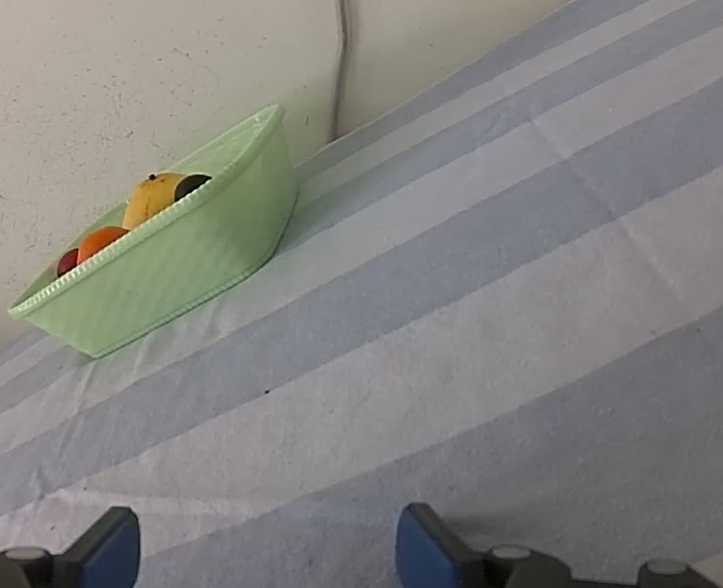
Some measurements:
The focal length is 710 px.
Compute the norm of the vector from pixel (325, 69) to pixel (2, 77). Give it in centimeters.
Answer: About 24.4 centimeters, straight-line.
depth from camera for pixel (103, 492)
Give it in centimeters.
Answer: Looks like 25.4 centimeters.
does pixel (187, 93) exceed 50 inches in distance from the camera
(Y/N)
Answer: N
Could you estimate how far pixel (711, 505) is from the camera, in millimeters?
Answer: Pixel (711, 505) sits about 123 millimeters away.
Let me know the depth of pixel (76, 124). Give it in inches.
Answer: Depth: 19.7 inches.
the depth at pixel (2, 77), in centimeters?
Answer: Maybe 47.7 centimeters.
